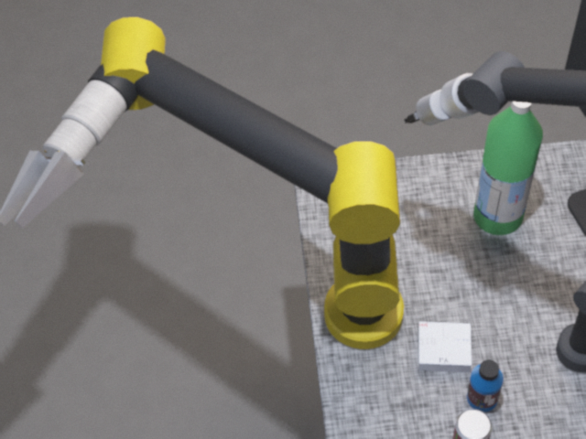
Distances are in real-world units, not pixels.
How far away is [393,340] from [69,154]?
608 millimetres

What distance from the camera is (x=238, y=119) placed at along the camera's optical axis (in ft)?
5.70

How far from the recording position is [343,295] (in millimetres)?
1807

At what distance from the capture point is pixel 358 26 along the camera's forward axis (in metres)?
3.29

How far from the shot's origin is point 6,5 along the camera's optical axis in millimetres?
3375

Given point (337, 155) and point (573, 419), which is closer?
point (337, 155)

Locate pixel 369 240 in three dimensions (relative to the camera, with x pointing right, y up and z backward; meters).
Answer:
(0.109, -0.031, -1.682)

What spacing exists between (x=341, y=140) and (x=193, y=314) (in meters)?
0.63

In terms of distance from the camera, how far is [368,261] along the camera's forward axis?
1.75 metres

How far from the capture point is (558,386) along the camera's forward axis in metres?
1.88

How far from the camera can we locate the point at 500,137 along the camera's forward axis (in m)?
1.86

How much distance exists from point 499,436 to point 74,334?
1.24 meters

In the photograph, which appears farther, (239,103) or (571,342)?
(571,342)

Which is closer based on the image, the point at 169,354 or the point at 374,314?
the point at 374,314

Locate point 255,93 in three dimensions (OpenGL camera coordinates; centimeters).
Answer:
(-10.2, 33.8, -316.2)

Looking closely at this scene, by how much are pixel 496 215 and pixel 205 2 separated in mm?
1605

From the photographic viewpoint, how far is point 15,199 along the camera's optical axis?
1.76 metres

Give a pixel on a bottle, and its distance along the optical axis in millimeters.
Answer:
(507,169), 1895 millimeters
